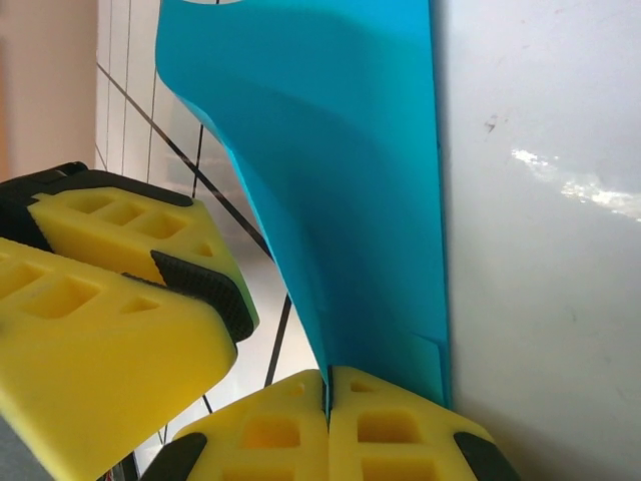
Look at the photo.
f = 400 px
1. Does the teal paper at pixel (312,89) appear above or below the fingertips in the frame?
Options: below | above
above
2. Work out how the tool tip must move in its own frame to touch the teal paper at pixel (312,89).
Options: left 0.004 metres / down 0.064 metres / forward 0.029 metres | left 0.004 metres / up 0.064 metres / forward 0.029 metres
left 0.004 metres / up 0.064 metres / forward 0.029 metres
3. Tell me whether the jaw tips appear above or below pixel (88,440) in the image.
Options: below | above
above
